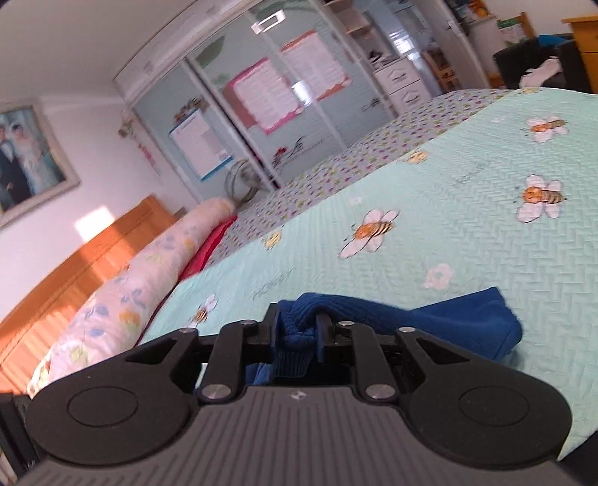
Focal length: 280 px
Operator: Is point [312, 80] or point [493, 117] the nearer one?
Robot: point [493, 117]
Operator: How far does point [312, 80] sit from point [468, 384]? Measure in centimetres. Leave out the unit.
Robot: 256.0
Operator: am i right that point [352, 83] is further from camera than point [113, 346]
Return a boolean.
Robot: true
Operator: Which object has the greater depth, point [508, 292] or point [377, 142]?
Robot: point [377, 142]
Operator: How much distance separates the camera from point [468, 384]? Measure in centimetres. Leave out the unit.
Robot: 5.4
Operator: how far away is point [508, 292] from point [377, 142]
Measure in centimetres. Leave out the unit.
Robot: 114.7
